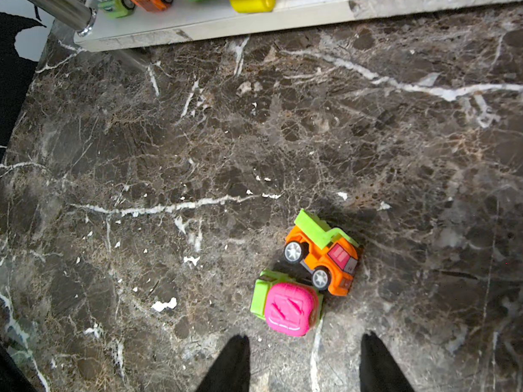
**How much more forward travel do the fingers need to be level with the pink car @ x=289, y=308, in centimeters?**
5.3 centimeters

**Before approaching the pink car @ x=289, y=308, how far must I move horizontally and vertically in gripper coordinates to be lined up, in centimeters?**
left by 0.7 centimeters and down by 4.5 centimeters

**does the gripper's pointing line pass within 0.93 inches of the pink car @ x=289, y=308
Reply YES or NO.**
NO

